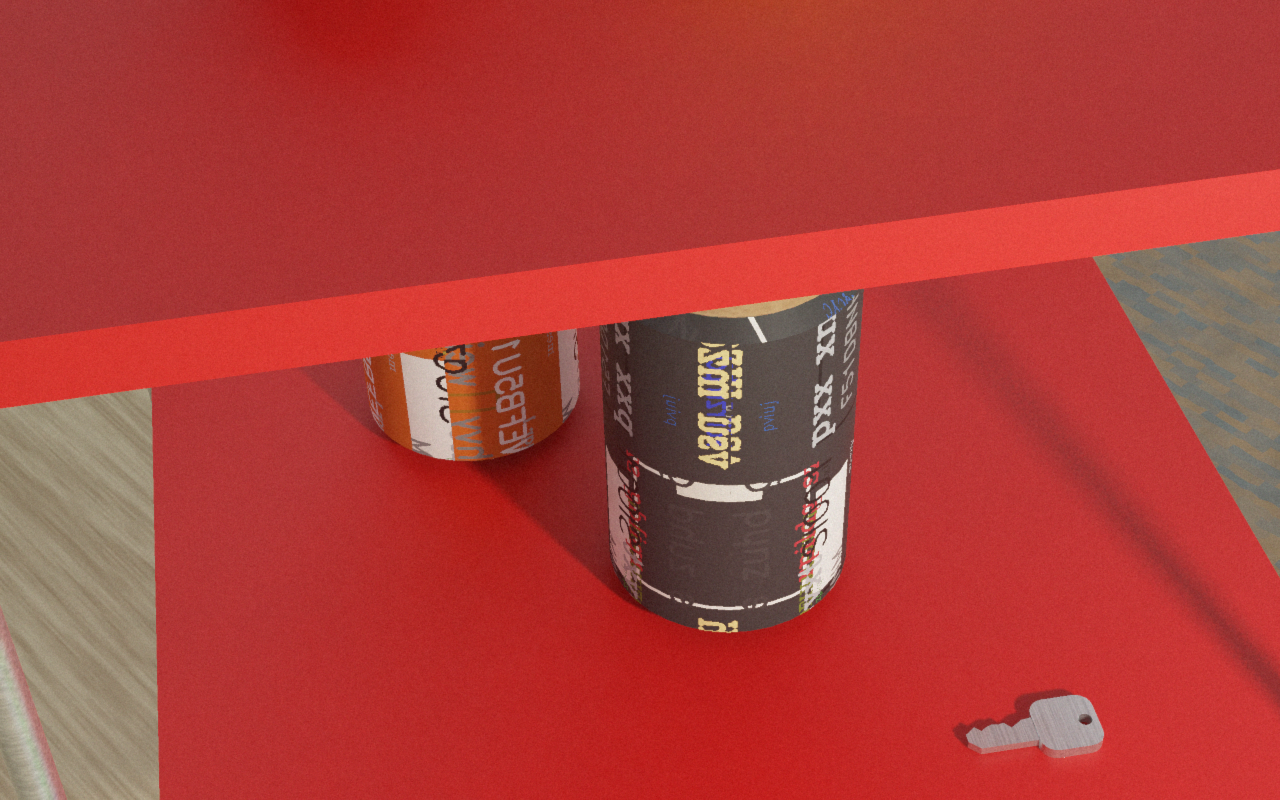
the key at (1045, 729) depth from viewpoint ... 57.7 centimetres
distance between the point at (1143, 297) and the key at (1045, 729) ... 168.8 centimetres
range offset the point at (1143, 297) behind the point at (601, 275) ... 185.6 centimetres
